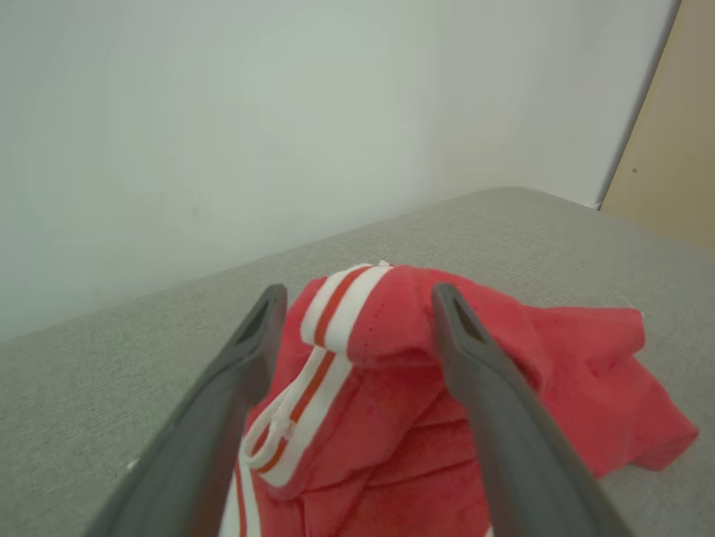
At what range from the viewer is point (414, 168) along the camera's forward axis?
626 millimetres

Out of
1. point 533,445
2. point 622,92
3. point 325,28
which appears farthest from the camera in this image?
point 622,92

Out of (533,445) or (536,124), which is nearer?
(533,445)

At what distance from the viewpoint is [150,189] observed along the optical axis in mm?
397

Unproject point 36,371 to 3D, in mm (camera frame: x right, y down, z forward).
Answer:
(-183, 58, 192)

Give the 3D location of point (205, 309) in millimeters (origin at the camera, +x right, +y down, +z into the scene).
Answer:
(-109, 29, 252)

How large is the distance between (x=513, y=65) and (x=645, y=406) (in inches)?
26.53

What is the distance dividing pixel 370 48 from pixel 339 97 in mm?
76

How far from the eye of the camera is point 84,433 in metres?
0.159

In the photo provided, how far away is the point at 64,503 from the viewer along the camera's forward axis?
13.2cm

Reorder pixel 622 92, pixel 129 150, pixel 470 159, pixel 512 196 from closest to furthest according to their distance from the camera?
pixel 129 150 → pixel 512 196 → pixel 470 159 → pixel 622 92

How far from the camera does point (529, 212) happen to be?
463mm

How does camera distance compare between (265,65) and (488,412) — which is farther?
(265,65)

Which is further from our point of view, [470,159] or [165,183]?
[470,159]

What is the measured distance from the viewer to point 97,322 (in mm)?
234

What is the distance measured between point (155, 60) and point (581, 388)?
0.442 meters

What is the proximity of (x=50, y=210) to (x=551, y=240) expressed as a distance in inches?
20.55

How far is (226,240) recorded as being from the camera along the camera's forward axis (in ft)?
1.563

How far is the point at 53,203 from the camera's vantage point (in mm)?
346

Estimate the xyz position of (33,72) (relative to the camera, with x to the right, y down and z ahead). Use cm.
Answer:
(-28.3, -17.1, 29.9)

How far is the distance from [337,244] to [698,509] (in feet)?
1.009

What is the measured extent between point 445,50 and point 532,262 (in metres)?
0.394

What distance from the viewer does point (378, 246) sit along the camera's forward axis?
0.352 metres
